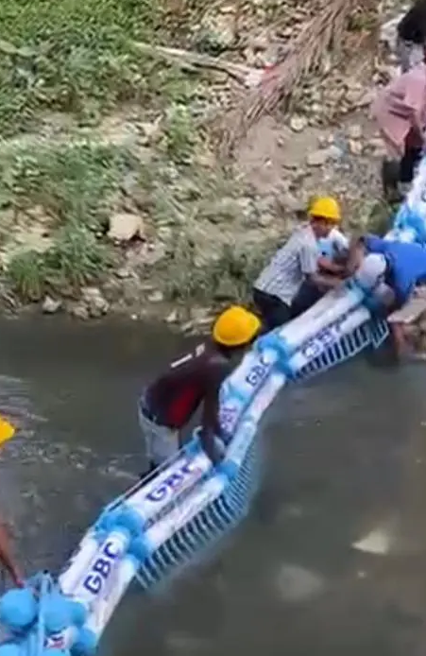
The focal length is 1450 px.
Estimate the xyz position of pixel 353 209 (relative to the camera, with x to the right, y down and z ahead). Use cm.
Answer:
(94, -79, 977)

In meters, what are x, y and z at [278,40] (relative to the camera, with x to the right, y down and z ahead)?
(0.50, -2.18, 11.22)

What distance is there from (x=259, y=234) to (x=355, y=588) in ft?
11.4

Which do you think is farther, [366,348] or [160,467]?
[366,348]

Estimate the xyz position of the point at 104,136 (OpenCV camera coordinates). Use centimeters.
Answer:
(-76, -133, 1022)

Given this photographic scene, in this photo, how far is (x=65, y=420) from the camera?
25.8 ft

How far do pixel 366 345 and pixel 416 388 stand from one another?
1.37 ft

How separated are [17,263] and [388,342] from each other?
239 cm

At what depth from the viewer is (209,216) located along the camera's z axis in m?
9.71

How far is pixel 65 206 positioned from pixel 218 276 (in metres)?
1.17

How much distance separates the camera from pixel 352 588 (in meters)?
6.63

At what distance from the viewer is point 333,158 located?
10.2 meters

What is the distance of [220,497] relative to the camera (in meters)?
6.85

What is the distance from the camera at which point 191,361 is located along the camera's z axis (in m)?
6.51

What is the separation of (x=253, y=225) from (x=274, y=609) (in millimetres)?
3748

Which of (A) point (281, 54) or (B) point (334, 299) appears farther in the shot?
(A) point (281, 54)

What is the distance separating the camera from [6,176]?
382 inches

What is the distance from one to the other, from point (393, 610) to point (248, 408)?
1373 millimetres

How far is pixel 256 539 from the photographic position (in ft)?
22.8

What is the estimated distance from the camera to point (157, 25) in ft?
37.3

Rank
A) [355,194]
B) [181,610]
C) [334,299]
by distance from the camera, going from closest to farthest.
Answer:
[181,610] < [334,299] < [355,194]

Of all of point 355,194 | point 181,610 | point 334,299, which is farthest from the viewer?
point 355,194

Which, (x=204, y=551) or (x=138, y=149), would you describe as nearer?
(x=204, y=551)
